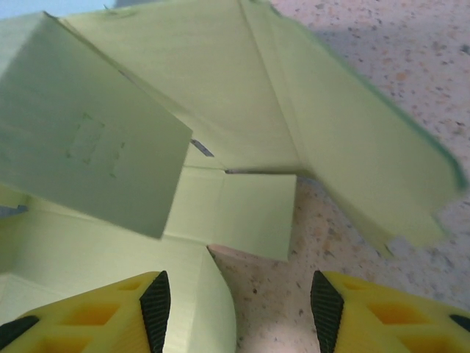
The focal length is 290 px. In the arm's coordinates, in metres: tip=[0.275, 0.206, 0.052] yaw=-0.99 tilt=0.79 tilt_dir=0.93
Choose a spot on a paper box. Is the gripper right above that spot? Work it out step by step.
Paper box: pixel (131, 106)
Spot straight below the gripper: (271, 277)
Error right in the picture ≈ -0.016 m
Error up in the picture ≈ 0.048 m
Picture right, in the arm's axes = (cos(yaw), sin(yaw)) = (cos(-0.99), sin(-0.99)) = (0.549, -0.836)
Picture up, in the arm's axes = (-sin(yaw), cos(yaw)) = (0.836, 0.549)
Move = error right * picture right + error up * picture up = -0.016 * (0.549, -0.836) + 0.048 * (0.836, 0.549) = (0.031, 0.040) m
Goal = tip + move = (0.275, 0.206) + (0.031, 0.040) = (0.306, 0.246) m
Distance to move = sqrt(0.031^2 + 0.040^2) = 0.051 m
Lined up (within 0.02 m)? 0.051 >= 0.02, so no
